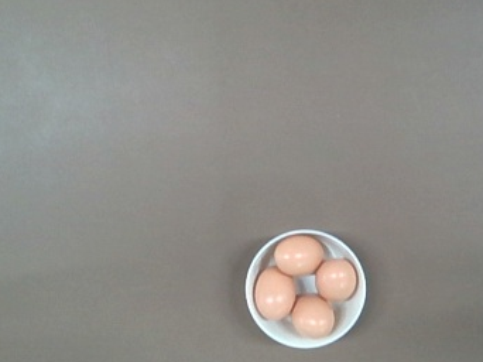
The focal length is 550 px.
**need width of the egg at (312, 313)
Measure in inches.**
Probably around 1.6 inches.

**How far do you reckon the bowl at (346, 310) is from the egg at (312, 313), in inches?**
I get 1.7 inches.

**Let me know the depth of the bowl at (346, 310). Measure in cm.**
The camera is 55.9 centimetres from the bowl at (346, 310).

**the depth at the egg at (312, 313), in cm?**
Estimated at 53.5 centimetres.

